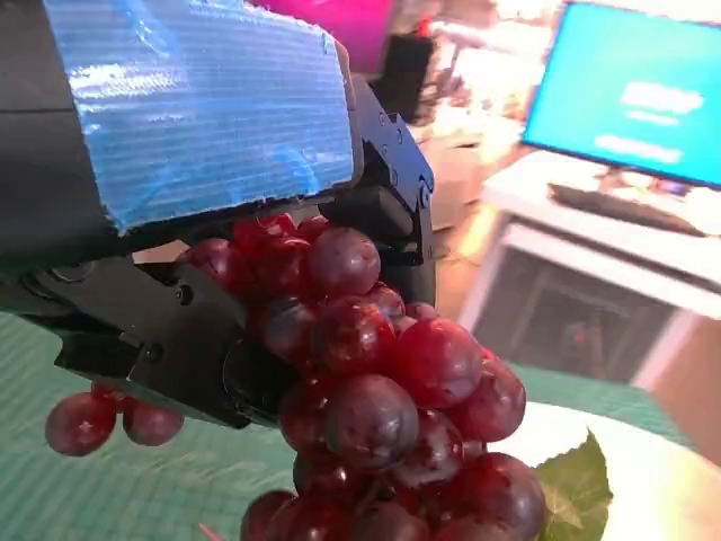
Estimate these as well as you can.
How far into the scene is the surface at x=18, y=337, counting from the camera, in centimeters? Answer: 32.5 cm
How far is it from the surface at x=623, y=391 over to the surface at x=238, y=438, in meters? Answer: 0.382 m
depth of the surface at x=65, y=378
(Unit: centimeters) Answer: 30.0 cm
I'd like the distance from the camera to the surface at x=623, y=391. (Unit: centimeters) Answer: 44.5 cm
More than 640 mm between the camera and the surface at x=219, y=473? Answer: no
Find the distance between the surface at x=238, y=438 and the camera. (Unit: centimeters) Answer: 29.0 cm
